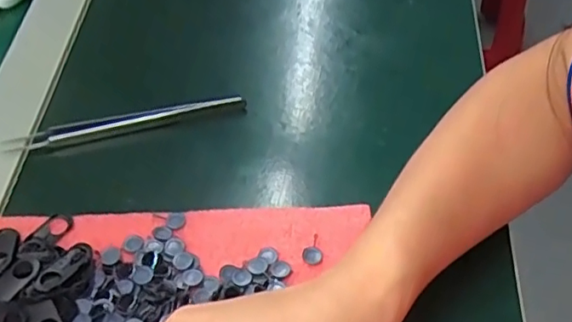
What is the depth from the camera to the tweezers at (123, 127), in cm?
38.0
